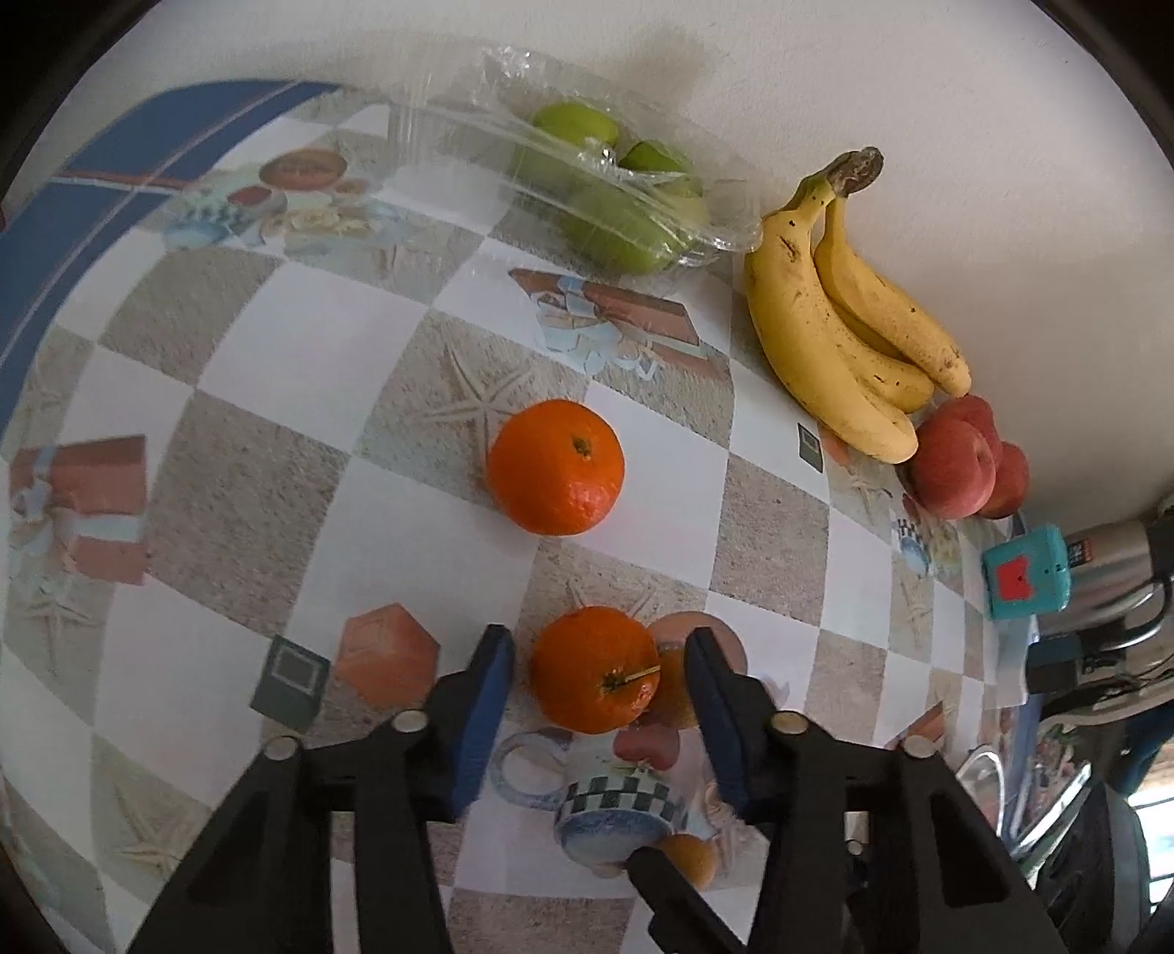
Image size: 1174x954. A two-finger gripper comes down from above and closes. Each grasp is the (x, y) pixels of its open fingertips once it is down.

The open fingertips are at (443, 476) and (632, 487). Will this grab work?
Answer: Yes

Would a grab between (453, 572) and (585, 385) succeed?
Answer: Yes

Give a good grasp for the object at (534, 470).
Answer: [[476, 415], [616, 546]]

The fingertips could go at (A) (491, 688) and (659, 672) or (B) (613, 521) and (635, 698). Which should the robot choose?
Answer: A

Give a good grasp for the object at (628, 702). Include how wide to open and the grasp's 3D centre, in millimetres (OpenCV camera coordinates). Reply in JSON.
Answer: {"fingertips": [[564, 760], [596, 577]], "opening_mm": 58, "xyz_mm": [-4, 46, 130]}

